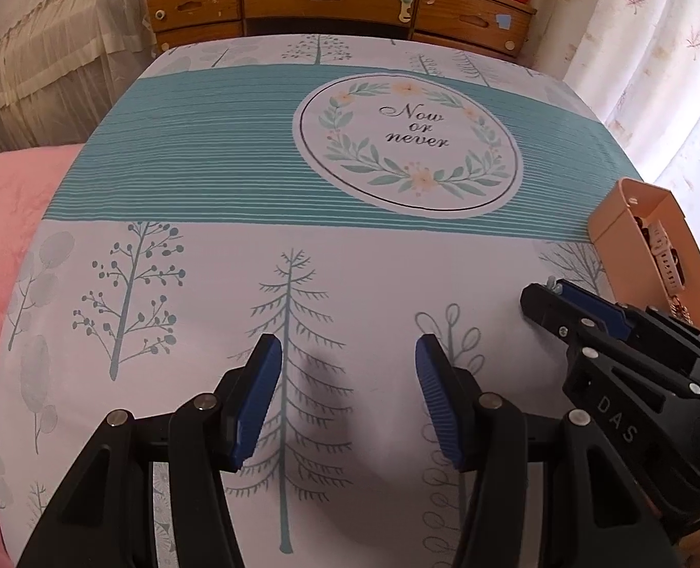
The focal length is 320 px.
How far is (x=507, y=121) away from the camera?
0.27 m

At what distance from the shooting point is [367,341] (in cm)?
15.8

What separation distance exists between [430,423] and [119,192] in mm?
263

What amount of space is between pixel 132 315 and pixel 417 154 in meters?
0.23

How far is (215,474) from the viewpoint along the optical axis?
0.191ft

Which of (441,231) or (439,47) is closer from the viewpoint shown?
(441,231)

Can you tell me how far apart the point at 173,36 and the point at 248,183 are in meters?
0.97

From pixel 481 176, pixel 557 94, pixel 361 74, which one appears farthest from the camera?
pixel 557 94

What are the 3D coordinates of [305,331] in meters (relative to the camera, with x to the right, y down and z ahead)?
(-0.022, 0.024, 0.158)

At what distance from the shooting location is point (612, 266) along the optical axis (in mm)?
181

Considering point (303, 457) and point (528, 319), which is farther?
point (528, 319)

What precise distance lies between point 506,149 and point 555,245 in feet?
0.34

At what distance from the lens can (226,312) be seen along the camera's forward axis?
15.9 centimetres

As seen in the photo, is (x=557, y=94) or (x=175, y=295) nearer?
(x=175, y=295)

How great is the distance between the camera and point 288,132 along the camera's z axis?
0.23m

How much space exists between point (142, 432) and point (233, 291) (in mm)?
104

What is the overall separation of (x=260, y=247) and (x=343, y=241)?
0.05m

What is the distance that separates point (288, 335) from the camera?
0.514ft

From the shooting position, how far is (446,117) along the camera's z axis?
0.832ft

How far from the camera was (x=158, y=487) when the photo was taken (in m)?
0.11

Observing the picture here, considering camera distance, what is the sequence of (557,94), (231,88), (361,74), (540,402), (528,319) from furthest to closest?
(557,94)
(361,74)
(231,88)
(528,319)
(540,402)

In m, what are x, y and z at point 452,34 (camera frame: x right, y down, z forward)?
(0.294, -0.696, 0.648)

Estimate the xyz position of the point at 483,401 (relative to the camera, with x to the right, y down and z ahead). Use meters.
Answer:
(0.038, 0.034, 0.080)
